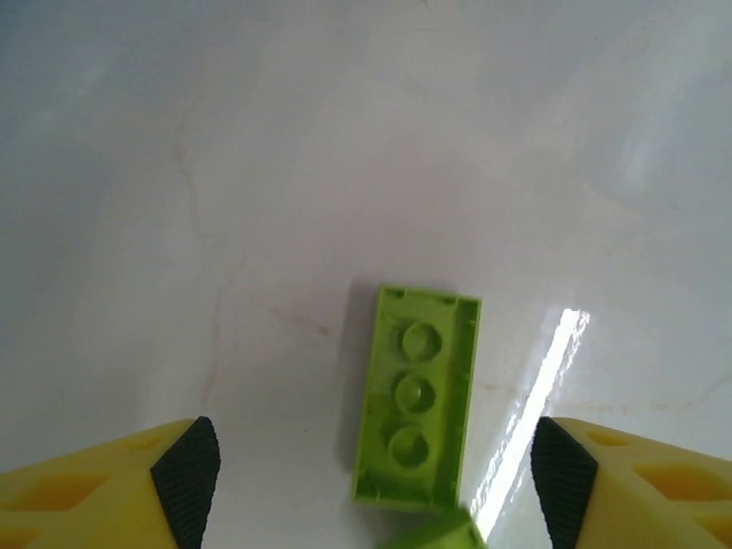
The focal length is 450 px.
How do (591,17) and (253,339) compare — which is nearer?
(253,339)

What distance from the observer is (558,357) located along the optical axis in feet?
0.503

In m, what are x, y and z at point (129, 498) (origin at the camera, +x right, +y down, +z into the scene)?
(-0.033, 0.031, 0.062)

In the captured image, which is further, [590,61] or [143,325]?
[590,61]

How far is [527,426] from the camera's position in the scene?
0.150 m

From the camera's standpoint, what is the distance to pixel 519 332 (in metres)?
0.153

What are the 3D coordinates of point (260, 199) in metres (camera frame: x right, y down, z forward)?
(-0.035, -0.025, 0.150)

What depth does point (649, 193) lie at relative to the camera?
0.533 ft

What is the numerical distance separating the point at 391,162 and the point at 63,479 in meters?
0.124

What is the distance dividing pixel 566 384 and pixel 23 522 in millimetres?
147

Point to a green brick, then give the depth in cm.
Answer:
(414, 395), 13.9 cm

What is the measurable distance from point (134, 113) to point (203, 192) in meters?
0.036

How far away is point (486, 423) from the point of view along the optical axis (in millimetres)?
149

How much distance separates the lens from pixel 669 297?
15.9 centimetres

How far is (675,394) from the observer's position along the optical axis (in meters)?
0.156

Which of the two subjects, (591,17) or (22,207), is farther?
(591,17)

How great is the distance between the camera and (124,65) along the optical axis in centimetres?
15.0

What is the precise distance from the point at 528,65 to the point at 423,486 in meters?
0.150
